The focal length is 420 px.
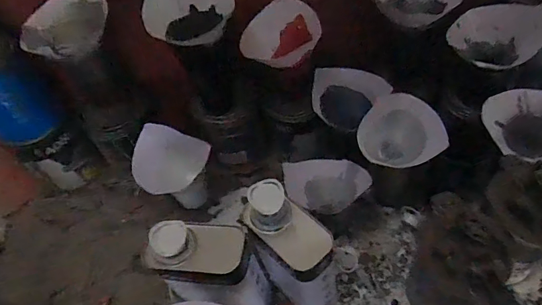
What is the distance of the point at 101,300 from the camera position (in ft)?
2.11

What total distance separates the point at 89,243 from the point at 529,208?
678 mm

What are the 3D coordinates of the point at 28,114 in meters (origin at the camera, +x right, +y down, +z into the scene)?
(-0.358, -0.054, 0.693)

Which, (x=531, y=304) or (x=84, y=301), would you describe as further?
(x=84, y=301)

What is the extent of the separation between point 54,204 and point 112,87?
0.791 ft

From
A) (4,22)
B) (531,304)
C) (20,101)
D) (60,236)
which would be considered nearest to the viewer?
(531,304)

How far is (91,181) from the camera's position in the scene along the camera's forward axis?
0.79 m

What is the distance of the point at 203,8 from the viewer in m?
0.61

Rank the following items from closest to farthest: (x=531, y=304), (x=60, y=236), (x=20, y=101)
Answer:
(x=531, y=304)
(x=20, y=101)
(x=60, y=236)

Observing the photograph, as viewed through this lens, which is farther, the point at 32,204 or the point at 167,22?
the point at 32,204

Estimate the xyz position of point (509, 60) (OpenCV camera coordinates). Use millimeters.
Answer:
(340, -132, 568)

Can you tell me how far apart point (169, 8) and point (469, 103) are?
466 millimetres

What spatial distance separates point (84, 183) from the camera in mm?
792

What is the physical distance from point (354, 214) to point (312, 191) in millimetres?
96

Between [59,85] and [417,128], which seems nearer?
[417,128]

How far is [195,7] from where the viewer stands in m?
0.61

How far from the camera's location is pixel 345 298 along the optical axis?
1.941 feet

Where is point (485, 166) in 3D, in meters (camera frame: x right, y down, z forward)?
(0.293, 0.019, 0.539)

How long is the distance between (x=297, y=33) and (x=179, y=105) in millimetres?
236

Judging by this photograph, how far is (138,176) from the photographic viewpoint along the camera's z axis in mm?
661

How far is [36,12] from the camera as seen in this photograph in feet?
2.01

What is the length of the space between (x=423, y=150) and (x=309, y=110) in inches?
7.33

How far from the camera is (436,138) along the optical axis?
55.2cm
